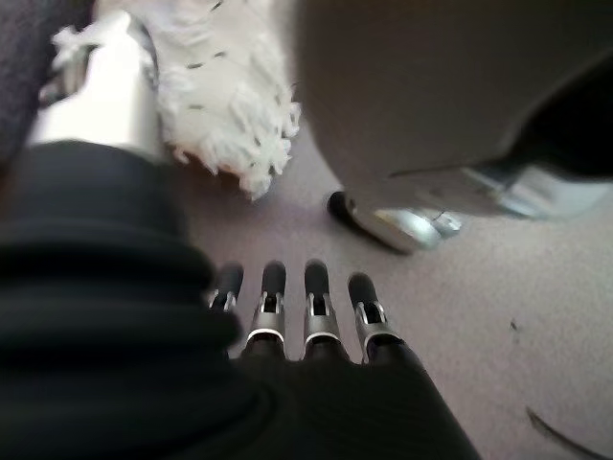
**What is the depth value of the surface at 313,252?
[A] 1179 millimetres
[B] 595 millimetres
[C] 151 millimetres
[D] 300 millimetres**
[B] 595 millimetres

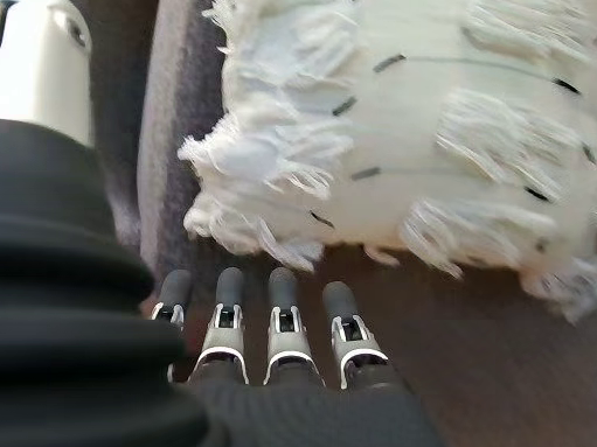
**What is the depth value of the surface at 515,365?
[A] 590 millimetres
[B] 419 millimetres**
[B] 419 millimetres

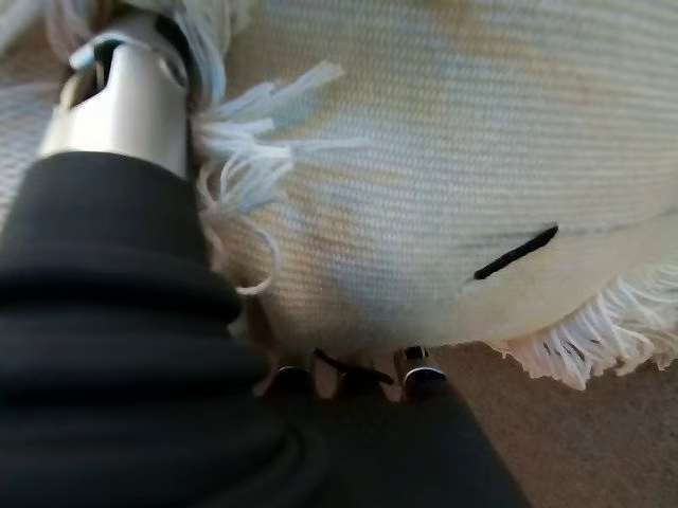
**What is the depth value of the surface at 522,431?
[A] 543 millimetres
[B] 264 millimetres**
[B] 264 millimetres

